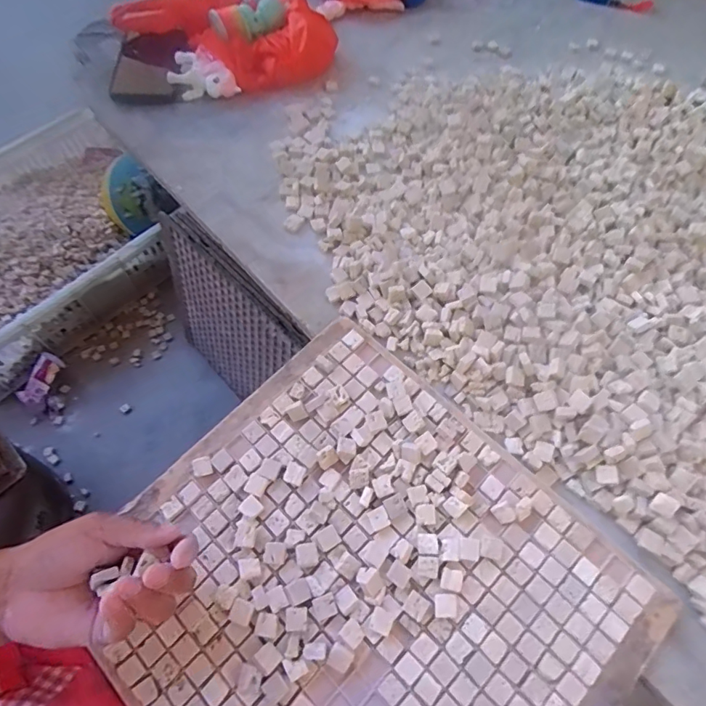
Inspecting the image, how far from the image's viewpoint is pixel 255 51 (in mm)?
605

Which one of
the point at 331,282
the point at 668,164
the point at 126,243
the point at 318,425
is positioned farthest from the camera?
the point at 126,243

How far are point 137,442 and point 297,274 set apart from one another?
584 millimetres

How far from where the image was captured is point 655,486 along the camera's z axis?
36.9 cm

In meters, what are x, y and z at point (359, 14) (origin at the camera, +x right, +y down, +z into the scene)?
(0.010, -0.492, 0.703)

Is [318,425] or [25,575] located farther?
[318,425]

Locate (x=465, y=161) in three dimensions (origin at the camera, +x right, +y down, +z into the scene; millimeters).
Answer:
(127, -216, 545)

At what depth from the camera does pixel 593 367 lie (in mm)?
414

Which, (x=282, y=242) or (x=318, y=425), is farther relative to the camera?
(x=282, y=242)

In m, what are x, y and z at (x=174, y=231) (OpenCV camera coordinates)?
(-0.261, -0.178, 0.707)

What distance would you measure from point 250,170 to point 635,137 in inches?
17.76

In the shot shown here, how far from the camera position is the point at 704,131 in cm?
56.2

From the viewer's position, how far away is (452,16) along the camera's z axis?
28.02 inches

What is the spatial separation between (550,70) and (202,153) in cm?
48.7

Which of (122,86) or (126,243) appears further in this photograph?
(126,243)

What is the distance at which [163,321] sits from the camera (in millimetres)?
996

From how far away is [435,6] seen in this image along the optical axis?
718mm

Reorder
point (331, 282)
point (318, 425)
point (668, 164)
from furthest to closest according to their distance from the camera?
1. point (668, 164)
2. point (331, 282)
3. point (318, 425)

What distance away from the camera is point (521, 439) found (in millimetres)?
413

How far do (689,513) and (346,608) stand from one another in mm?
269

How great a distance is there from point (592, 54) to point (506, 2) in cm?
15.7

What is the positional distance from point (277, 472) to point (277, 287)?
19.2 centimetres

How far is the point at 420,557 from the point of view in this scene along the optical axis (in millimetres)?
363
